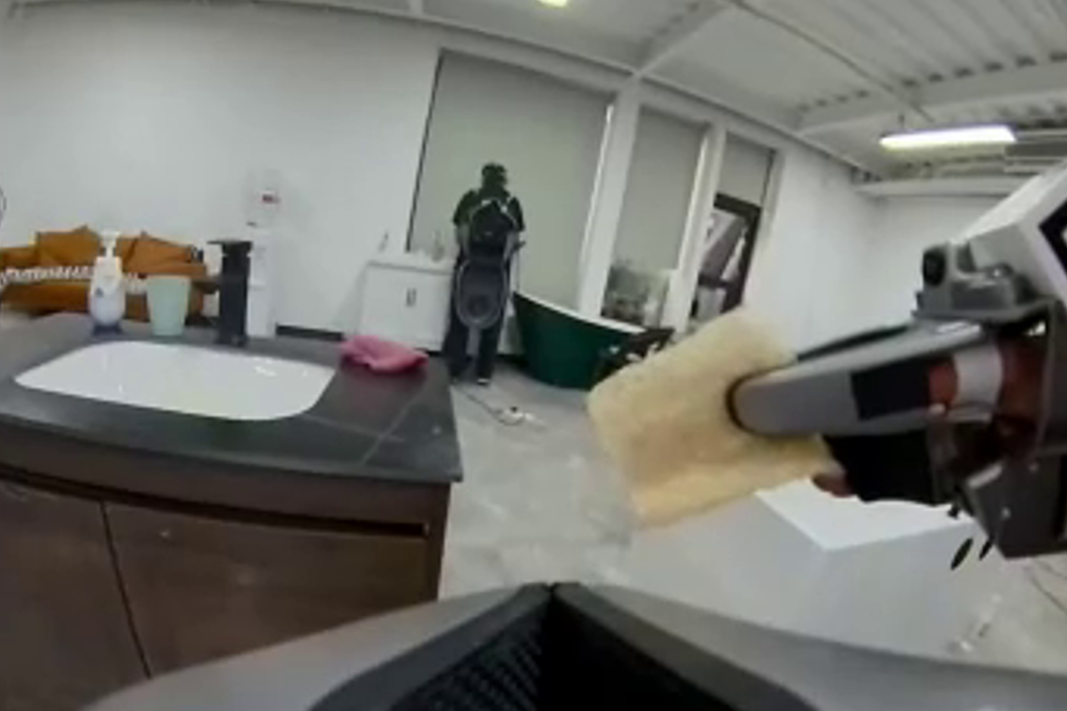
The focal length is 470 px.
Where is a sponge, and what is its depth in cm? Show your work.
Location: (671, 436)
Edges: (675, 345), (734, 497)
Size in pixels = √((734 − 675)² + (497 − 345)²) = 163 px
Physical size ≈ 6.9 cm
Depth = focal length × physical size / size in pixels = 470 × 6.9 / 163 = 19.9 cm
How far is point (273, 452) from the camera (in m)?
0.434
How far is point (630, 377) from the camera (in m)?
0.207
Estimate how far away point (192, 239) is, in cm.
331.7
